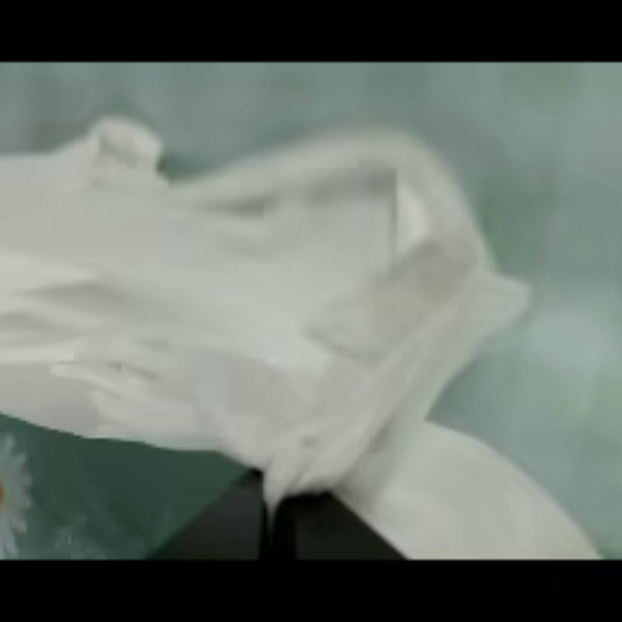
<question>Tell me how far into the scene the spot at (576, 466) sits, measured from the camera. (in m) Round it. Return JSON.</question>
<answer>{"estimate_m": 0.37}</answer>
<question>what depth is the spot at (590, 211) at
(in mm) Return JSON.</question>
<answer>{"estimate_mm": 362}</answer>
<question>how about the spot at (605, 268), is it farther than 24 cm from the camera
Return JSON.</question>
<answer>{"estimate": true}</answer>
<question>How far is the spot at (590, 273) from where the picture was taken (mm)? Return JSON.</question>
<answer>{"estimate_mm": 365}</answer>
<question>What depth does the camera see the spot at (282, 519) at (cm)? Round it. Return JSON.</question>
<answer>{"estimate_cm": 17}</answer>
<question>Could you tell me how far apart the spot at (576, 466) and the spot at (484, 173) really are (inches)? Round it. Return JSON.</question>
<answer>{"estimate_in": 7}</answer>
